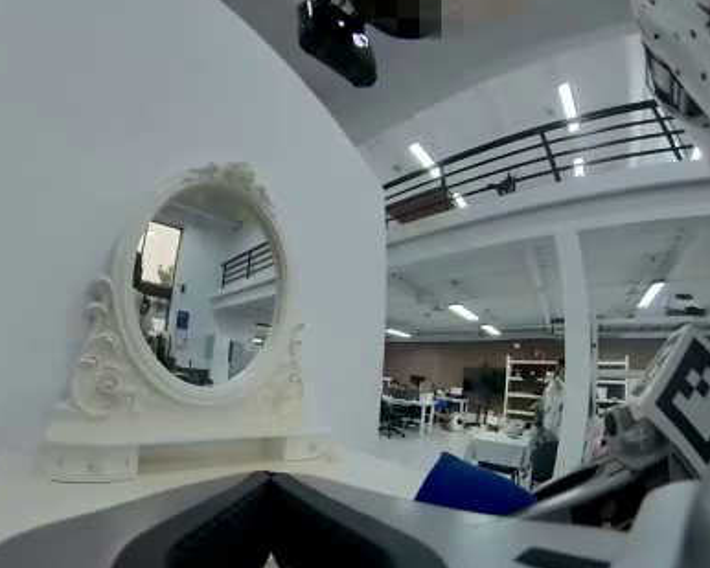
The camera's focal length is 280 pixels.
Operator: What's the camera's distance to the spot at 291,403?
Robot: 2.6 feet
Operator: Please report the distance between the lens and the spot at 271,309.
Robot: 2.7 feet
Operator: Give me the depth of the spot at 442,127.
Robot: 14.9 feet
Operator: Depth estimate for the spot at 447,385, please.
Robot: 20.8 feet
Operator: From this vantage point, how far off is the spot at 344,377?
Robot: 3.4 feet
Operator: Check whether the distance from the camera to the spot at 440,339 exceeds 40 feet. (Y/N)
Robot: N
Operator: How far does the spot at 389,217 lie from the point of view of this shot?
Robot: 13.3 feet
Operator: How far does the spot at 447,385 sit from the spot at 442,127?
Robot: 17.0 feet
